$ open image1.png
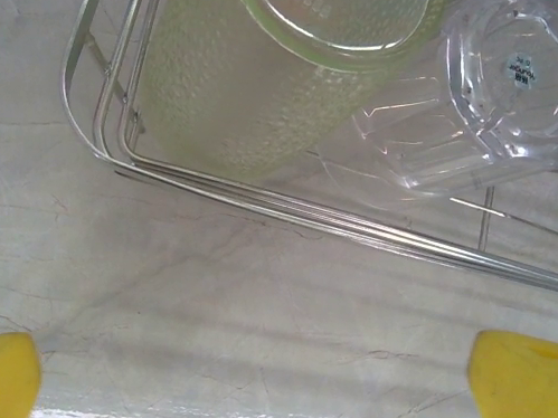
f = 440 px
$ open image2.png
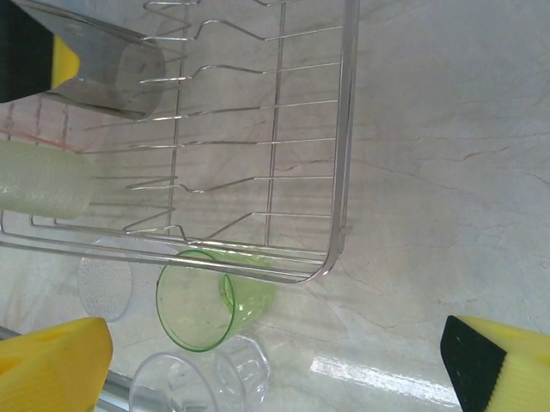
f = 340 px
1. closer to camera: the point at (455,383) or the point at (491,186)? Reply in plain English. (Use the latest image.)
Looks like the point at (455,383).
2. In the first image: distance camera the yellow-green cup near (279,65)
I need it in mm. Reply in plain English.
About 105 mm from the camera.
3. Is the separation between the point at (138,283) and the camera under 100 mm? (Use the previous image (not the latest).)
No
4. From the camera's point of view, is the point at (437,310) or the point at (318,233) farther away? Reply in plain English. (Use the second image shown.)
The point at (318,233) is farther.
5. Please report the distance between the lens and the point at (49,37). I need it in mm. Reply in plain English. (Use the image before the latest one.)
Close to 203 mm.
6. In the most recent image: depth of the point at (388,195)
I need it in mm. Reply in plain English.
Close to 262 mm.
